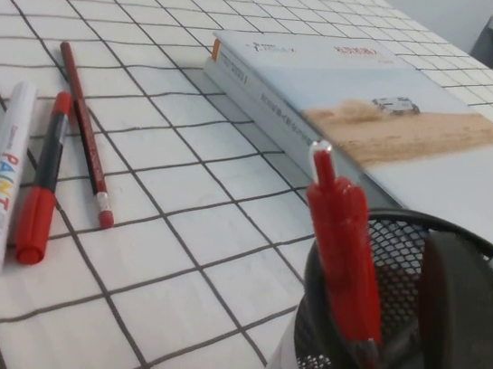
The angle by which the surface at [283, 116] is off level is 89°.
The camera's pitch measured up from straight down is 56°.
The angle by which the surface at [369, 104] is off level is 1°.
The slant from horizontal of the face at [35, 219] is 5°.
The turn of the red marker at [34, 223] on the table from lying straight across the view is 82°.
